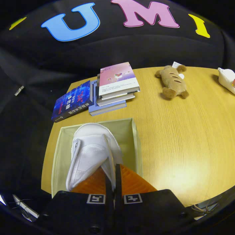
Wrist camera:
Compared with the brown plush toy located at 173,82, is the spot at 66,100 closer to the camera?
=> Nope
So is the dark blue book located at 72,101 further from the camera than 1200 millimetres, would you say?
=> Nope
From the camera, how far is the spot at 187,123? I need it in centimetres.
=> 33.8 centimetres
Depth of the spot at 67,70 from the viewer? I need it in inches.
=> 25.1 inches
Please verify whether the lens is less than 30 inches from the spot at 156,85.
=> Yep
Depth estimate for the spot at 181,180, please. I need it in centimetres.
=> 24.3 centimetres
